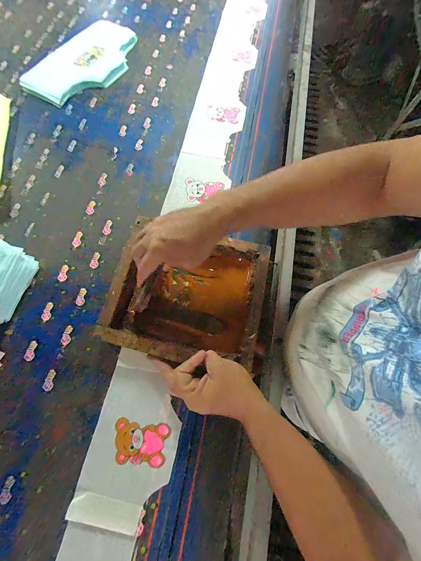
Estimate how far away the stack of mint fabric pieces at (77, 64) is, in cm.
63.0
